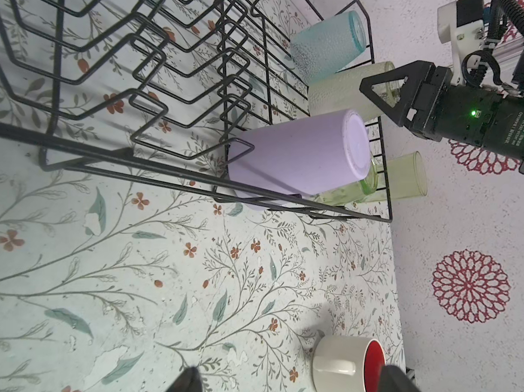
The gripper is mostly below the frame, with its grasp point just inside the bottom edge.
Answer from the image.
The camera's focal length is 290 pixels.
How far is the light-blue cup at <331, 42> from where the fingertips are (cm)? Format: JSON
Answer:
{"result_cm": 43.5}
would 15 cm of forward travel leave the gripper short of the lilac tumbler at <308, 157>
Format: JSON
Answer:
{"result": true}
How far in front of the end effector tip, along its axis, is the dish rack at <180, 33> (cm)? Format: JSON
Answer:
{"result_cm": 30.1}
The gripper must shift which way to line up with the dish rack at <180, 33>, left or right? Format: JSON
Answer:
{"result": "left"}
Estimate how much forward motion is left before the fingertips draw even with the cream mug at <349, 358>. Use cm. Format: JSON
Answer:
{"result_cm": 19.8}
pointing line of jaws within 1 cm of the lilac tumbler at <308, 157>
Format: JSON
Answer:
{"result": false}
